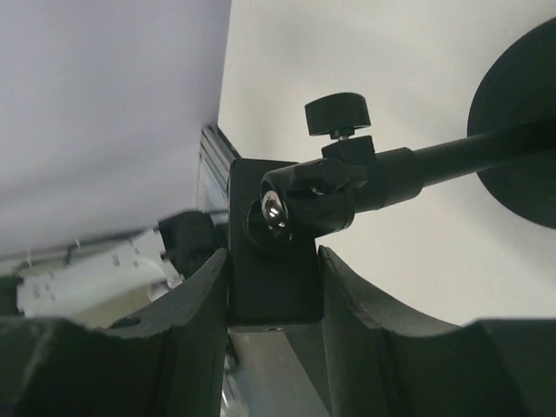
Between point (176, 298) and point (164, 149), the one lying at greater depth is point (164, 149).
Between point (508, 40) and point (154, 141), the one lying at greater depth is point (154, 141).
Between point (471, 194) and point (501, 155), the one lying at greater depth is point (471, 194).
